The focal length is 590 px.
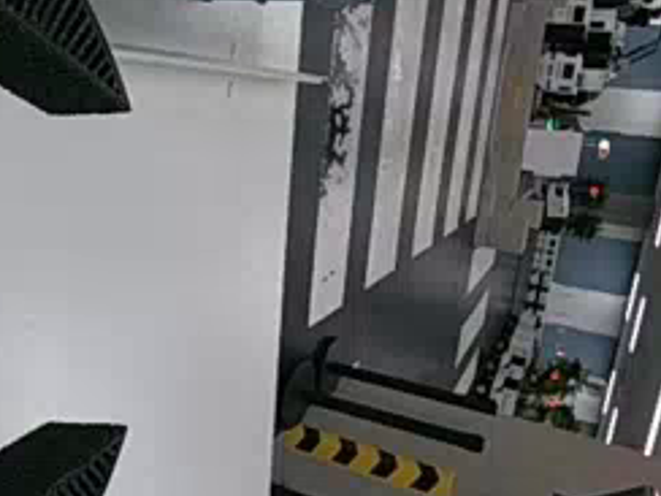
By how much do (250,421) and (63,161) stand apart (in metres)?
0.438

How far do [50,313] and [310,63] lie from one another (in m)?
2.062

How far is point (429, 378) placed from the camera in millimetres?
5770

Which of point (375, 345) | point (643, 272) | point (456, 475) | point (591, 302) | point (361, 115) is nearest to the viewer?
point (456, 475)

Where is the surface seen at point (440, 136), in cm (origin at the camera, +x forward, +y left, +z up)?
(440.7, -82.1, 82.7)

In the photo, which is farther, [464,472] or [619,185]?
[619,185]

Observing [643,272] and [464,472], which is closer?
[464,472]

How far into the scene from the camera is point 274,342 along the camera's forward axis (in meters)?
0.763

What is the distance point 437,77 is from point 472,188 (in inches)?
84.07

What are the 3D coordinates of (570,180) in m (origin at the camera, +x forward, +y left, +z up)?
(13.598, -5.574, 1.568)

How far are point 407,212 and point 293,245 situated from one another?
65.06 inches

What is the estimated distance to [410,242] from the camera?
13.672 feet

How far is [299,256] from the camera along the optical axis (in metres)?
2.549

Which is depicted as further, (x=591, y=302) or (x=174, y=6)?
(x=591, y=302)

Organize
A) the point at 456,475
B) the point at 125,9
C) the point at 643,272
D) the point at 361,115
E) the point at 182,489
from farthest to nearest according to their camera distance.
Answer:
1. the point at 643,272
2. the point at 361,115
3. the point at 456,475
4. the point at 182,489
5. the point at 125,9

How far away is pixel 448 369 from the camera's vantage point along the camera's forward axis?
263.50 inches

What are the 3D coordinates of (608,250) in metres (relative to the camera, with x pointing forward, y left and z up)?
(13.832, -6.605, -0.071)

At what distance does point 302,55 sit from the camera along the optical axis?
2264 millimetres

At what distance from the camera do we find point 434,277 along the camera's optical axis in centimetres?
513.7

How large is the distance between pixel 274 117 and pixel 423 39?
3194 mm

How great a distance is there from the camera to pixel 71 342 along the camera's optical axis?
1.488 ft

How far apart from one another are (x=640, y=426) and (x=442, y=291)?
5.518 metres

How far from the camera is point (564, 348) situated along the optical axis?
47.267 feet
